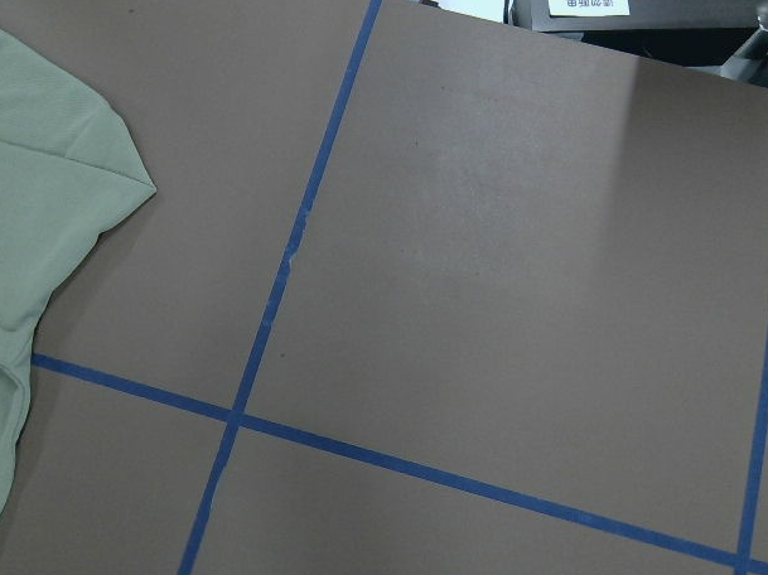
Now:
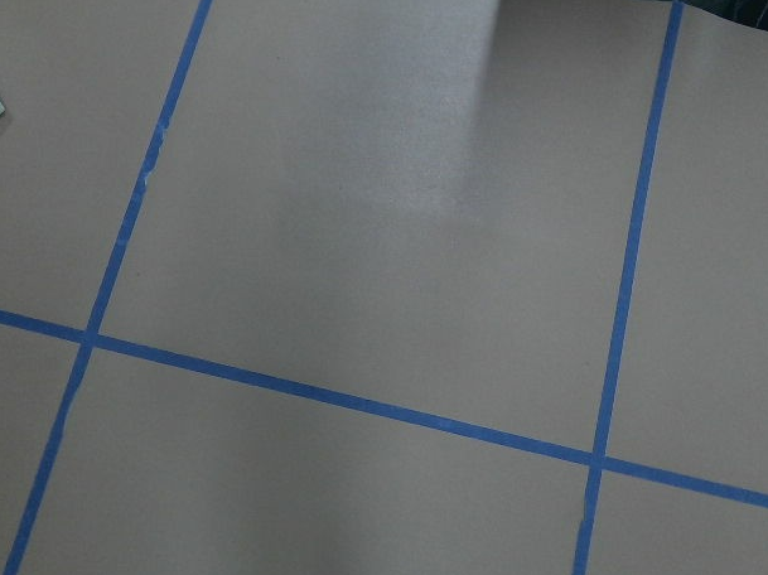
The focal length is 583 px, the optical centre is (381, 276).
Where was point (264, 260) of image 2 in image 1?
[404, 344]
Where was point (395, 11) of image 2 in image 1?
[530, 99]
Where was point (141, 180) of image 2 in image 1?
[286, 262]
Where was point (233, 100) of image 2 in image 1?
[373, 184]
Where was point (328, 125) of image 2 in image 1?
[465, 210]
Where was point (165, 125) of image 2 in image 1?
[308, 208]
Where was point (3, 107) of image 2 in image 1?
[155, 188]
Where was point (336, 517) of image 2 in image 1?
out of view
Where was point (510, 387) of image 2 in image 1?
[652, 483]
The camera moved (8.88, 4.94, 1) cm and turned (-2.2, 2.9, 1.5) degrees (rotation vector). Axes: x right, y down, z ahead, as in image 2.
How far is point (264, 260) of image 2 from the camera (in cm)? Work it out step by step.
In image 1: (404, 344)
Lens distortion: small
With the camera's turn undone = (404, 344) rotated by (2.2, -2.9, -1.5) degrees = (376, 321)
Parallax in x = 376 - 264 = 112 px
Pixels from centre = 376 - 381 = -5 px
Depth = (focal length × move right - pixels from centre × move ahead) / parallax = (583 × 8.88 - (-5) × 1) / 112 = (5177.04 - (-5)) / 112 = 5182.04 / 112 = 46.3 cm
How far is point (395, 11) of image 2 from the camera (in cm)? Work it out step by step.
In image 1: (530, 99)
Lens distortion: small
With the camera's turn undone = (530, 99) rotated by (2.2, -2.9, -1.5) degrees = (496, 73)
Parallax in x = 496 - 395 = 101 px
Pixels from centre = 496 - 381 = 115 px
Depth = (focal length × move right - pixels from centre × move ahead) / parallax = (583 × 8.88 - 115 × 1) / 101 = (5177.04 - 115) / 101 = 5062.04 / 101 = 50.1 cm
